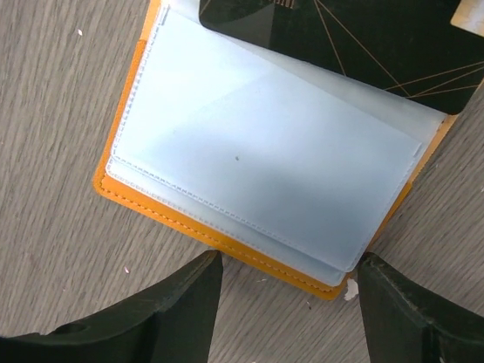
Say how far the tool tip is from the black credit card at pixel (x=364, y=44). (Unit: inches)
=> Approximately 3.2 inches.
